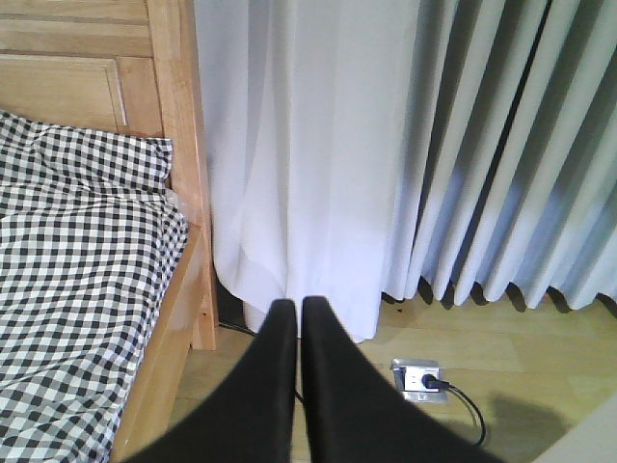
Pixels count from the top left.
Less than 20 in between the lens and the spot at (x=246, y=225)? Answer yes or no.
No
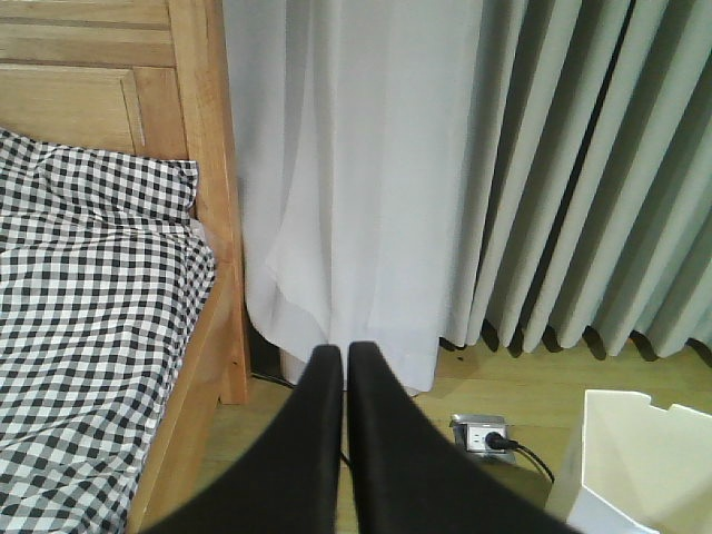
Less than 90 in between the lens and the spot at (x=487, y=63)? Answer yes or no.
Yes
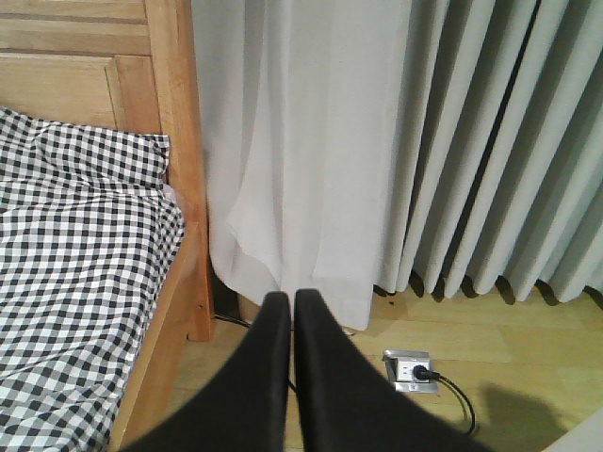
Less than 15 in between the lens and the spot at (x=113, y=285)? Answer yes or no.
No
